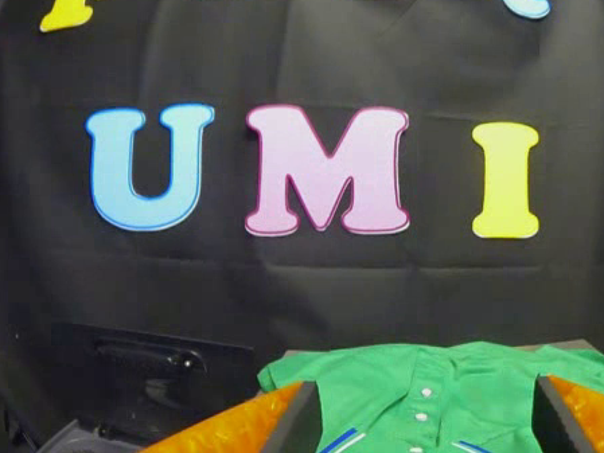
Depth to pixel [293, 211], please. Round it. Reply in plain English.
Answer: The distance between the lens and pixel [293, 211] is 95cm.
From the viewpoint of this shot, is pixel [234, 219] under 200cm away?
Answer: Yes.
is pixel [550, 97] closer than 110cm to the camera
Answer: Yes.
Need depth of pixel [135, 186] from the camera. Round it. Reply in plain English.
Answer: Along the camera's viewing axis, pixel [135, 186] is 97cm out.
